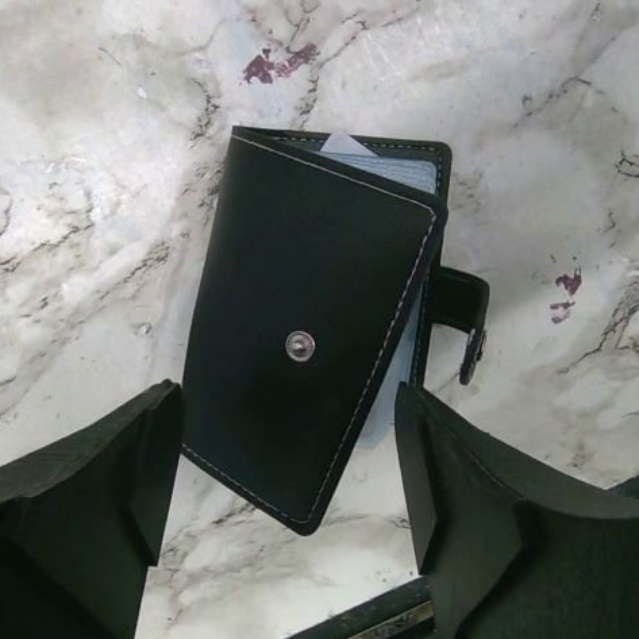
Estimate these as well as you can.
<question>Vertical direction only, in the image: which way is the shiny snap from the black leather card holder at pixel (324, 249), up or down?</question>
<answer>down</answer>
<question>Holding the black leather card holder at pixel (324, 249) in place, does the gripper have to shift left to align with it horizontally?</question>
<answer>no</answer>
